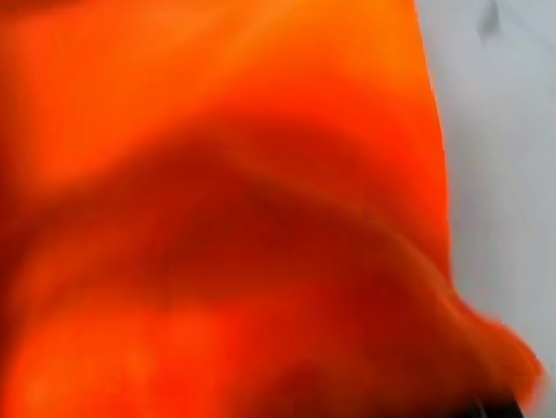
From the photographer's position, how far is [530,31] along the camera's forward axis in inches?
8.03

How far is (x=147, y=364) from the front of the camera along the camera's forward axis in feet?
0.221

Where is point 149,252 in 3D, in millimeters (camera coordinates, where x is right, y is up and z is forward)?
(-25, -8, 83)

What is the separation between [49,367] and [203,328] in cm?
2.6

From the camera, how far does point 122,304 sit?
0.075 m

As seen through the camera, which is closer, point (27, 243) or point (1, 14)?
point (27, 243)

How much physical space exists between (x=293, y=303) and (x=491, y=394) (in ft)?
0.107

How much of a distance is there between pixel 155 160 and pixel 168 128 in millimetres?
15

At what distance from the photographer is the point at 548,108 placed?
182 mm

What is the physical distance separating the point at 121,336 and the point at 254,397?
25 millimetres

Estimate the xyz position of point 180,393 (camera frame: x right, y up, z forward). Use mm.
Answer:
(-15, -28, 64)

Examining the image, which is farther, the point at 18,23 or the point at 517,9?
the point at 517,9

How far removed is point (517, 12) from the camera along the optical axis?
20.9 cm

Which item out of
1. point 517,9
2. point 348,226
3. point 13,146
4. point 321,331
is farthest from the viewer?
point 517,9

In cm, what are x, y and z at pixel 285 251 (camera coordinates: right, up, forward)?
(0.1, -0.8, 7.9)

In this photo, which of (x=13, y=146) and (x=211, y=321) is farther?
(x=13, y=146)

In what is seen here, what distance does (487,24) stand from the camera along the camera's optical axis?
202 mm

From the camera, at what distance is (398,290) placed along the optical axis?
6.9cm

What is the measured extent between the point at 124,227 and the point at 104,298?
18 millimetres

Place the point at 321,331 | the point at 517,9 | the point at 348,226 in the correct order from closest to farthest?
1. the point at 321,331
2. the point at 348,226
3. the point at 517,9

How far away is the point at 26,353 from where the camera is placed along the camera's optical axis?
0.074 metres

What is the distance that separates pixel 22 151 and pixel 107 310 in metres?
0.082

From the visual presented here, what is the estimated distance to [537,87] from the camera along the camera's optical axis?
7.36 inches
